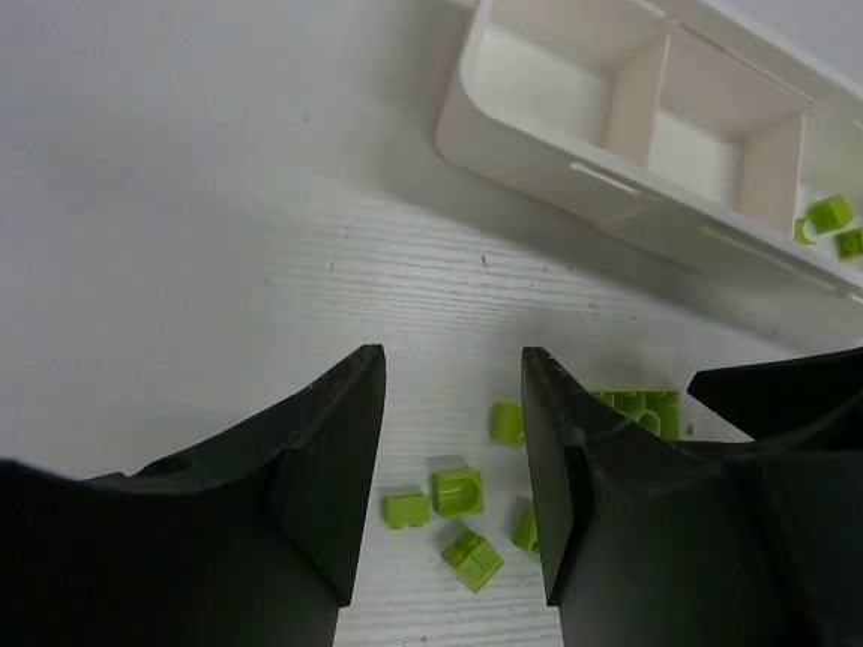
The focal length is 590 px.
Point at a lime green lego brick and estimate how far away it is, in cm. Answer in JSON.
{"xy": [475, 560], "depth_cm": 22.0}
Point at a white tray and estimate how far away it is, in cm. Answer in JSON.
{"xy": [616, 95], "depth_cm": 28.9}
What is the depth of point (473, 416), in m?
0.243
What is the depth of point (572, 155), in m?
0.208
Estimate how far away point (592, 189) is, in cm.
23.6
